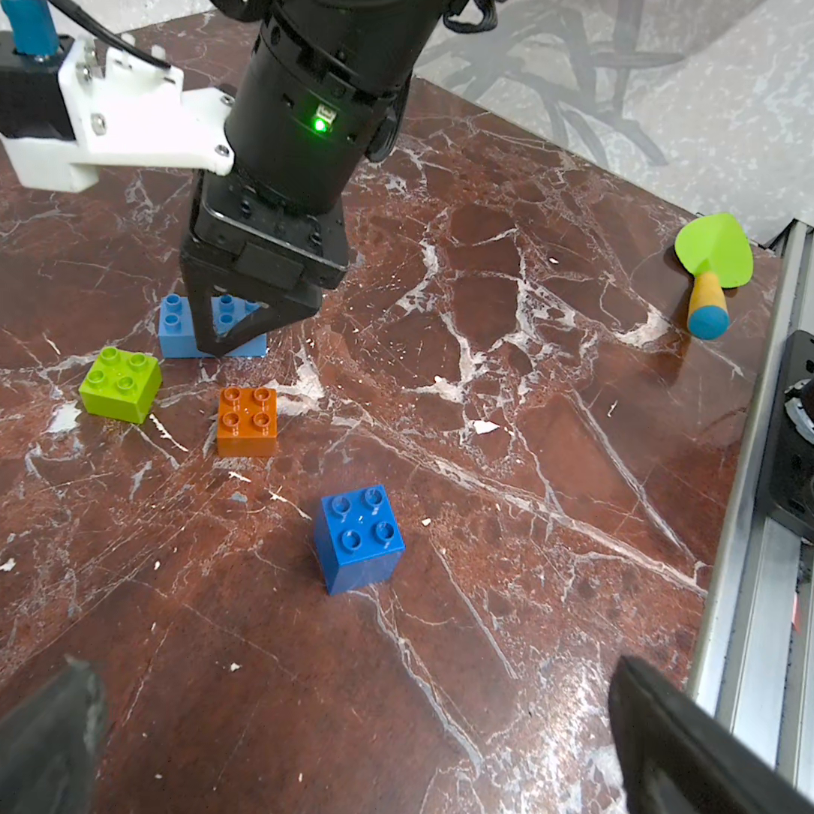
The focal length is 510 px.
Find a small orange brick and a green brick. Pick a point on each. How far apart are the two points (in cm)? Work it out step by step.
Small orange brick: pixel (250, 406), depth ≈ 28.2 cm
Green brick: pixel (125, 377), depth ≈ 27.5 cm
Offset in the image plane ≈ 6.8 cm
Depth offset = 28.2 - 27.5 = 0.7 cm
Total distance = √(offset in the image plane² + depth offset²) = √(6.8² + 0.7²) = 6.8 cm
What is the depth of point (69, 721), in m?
0.09
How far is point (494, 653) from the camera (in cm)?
24.5
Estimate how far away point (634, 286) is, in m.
0.44
